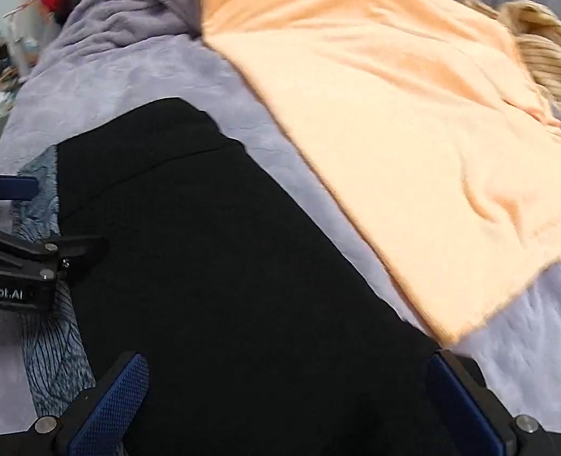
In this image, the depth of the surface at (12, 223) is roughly 7 in.
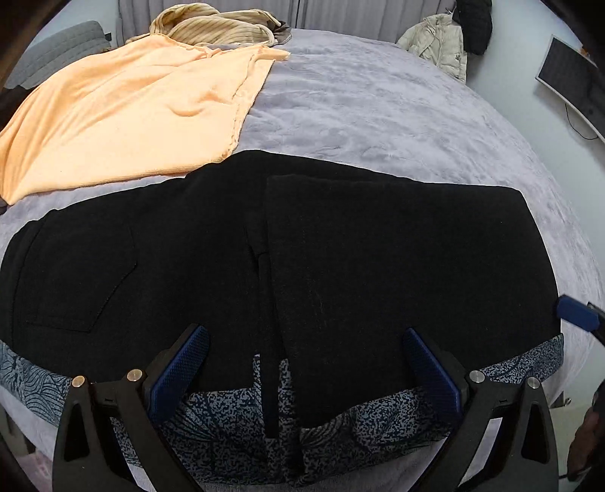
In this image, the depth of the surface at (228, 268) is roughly 5 in.
